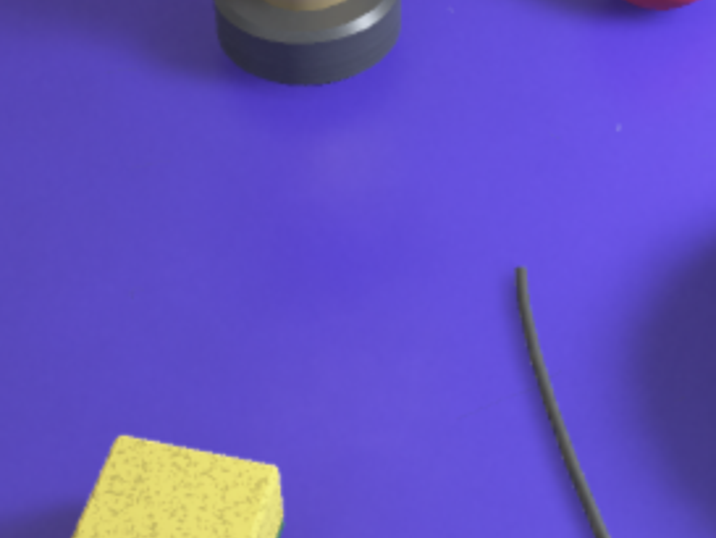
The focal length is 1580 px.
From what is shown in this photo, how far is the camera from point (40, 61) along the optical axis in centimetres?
82.0

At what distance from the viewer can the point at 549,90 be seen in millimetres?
793

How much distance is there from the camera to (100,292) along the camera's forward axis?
709 millimetres

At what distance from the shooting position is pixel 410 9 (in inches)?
33.08
